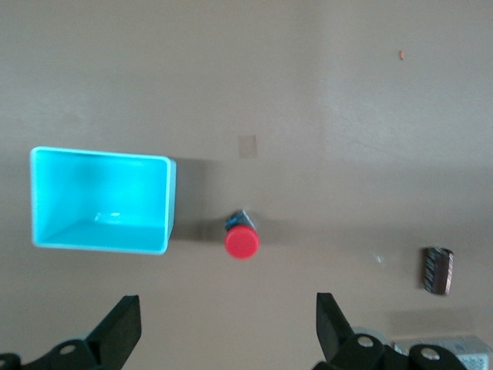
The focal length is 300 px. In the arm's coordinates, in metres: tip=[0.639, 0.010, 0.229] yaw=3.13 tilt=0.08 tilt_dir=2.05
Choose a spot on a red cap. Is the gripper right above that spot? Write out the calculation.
Red cap: pixel (242, 242)
Where the gripper would land: (234, 206)
Offset right in the image ≈ 0.008 m
Offset up in the image ≈ -0.022 m
Image right, in the arm's axes = (cos(yaw), sin(yaw)) = (cos(3.13), sin(3.13)) = (-1.000, 0.012)
Image up, in the arm's axes = (-sin(yaw), cos(yaw)) = (-0.012, -1.000)
Move = offset right × image right + offset up × image up = 0.008 × (-1.000, 0.012) + (-0.022) × (-0.012, -1.000) = (-0.008, 0.022) m
New position = tip + move = (0.639, 0.010) + (-0.008, 0.022) = (0.631, 0.032) m
Length of the move = √((-0.008)² + 0.022²) = 0.023 m
Lined up (within 0.02 m)? 0.023 ≥ 0.02, so no
